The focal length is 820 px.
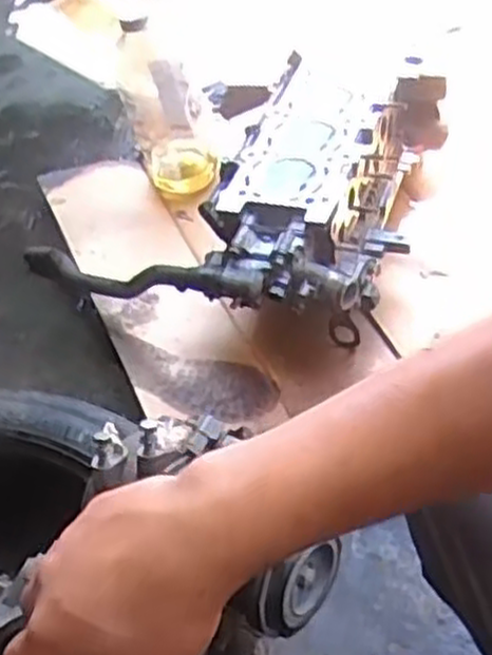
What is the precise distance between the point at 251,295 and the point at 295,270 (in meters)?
0.059

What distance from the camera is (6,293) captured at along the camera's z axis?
1259mm

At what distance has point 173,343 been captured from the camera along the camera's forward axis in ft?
3.508

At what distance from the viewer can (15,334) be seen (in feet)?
3.934

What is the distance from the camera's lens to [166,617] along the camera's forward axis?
1.085 feet

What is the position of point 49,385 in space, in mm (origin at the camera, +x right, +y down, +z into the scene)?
(-249, 77, 1072)

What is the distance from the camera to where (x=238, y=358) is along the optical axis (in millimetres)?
1058

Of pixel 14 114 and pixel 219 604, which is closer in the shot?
pixel 219 604

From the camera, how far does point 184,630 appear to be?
33.4 cm

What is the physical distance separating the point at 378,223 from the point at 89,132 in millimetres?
618

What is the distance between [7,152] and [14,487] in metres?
0.790

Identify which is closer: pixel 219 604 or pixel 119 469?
pixel 219 604

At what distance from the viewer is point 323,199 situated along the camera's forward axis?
37.80 inches

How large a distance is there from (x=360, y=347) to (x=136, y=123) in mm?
499

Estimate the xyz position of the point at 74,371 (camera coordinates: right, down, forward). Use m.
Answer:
(-0.212, 0.058, 1.047)

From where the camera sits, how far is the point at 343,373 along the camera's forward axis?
105.4cm

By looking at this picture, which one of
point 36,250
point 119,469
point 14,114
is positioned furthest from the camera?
point 14,114

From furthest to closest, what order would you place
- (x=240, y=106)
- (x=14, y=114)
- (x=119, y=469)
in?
(x=14, y=114), (x=240, y=106), (x=119, y=469)

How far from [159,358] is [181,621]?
2.393 ft

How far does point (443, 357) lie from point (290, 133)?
76.0 cm

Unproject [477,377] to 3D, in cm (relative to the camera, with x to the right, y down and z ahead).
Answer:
(9.6, 2.0, 32.8)

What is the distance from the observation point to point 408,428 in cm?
32.8

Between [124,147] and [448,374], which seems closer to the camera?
[448,374]
